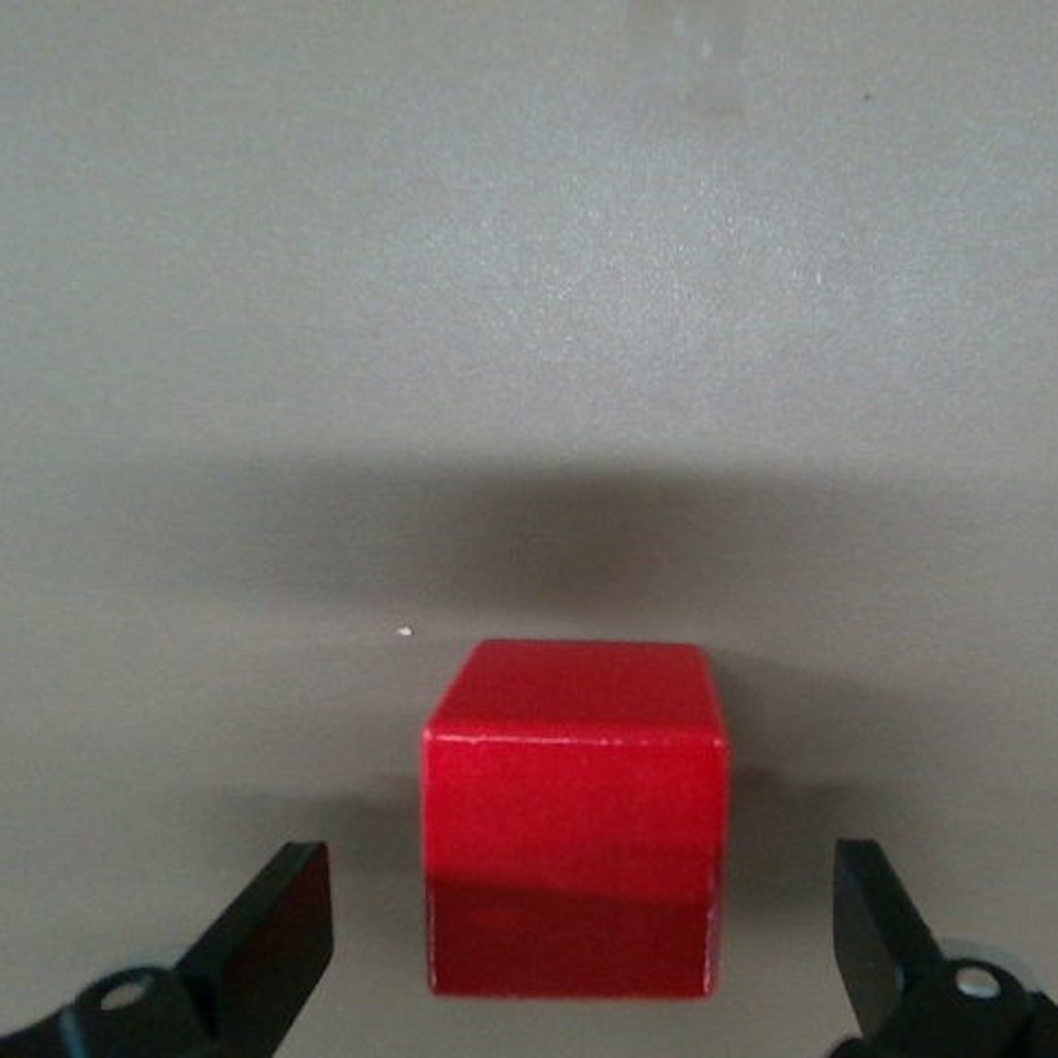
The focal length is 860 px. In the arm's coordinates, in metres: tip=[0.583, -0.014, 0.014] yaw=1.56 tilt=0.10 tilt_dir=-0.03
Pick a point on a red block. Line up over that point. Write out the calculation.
Red block: pixel (571, 816)
Where the gripper would land: (583, 861)
Error right in the picture ≈ 0.001 m
Error up in the picture ≈ 0.022 m
Picture right, in the arm's axes = (cos(yaw), sin(yaw)) = (cos(1.56), sin(1.56)) = (0.011, 1.000)
Picture up, in the arm's axes = (-sin(yaw), cos(yaw)) = (-1.000, 0.011)
Move = error right × picture right + error up × picture up = 0.001 × (0.011, 1.000) + 0.022 × (-1.000, 0.011) = (-0.022, 0.001) m
New position = tip + move = (0.583, -0.014) + (-0.022, 0.001) = (0.561, -0.013) m
Distance to move = √((-0.022)² + 0.001²) = 0.022 m
Lined up already (within 0.02 m)? 0.022 ≥ 0.02, so no
